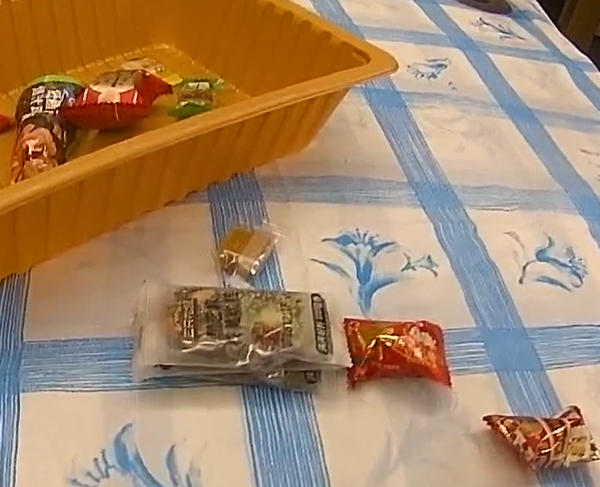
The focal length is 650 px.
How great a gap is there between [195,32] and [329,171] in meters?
0.16

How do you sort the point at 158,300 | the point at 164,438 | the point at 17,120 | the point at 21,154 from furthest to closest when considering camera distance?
the point at 17,120, the point at 21,154, the point at 158,300, the point at 164,438

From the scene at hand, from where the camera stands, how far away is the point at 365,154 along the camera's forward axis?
39.6 cm

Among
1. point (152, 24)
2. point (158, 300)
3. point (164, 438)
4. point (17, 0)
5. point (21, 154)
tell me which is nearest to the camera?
point (164, 438)

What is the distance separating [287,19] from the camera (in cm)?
38.9

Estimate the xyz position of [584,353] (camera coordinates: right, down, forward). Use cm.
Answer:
(14.7, 5.1, 30.8)

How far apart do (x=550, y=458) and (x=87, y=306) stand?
20.9cm

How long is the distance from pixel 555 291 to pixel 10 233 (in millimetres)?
275

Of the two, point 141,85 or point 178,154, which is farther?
point 141,85

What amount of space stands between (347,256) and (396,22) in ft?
1.09

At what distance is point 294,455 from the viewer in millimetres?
239

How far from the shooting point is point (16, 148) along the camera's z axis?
1.032 ft

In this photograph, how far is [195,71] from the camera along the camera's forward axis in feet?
1.44

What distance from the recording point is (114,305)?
27.7 centimetres

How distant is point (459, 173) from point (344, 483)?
0.764ft

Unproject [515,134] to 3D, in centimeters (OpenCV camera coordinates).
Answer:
(15.8, -8.4, 45.8)

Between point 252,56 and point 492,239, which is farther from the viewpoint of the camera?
point 252,56

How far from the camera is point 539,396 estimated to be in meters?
0.28

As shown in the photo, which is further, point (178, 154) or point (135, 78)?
point (135, 78)

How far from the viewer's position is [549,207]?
396mm

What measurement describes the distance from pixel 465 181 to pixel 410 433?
192 millimetres

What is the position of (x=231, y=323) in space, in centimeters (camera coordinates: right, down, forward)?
(-2.7, 3.1, 25.4)

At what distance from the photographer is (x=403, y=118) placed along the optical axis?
440 millimetres
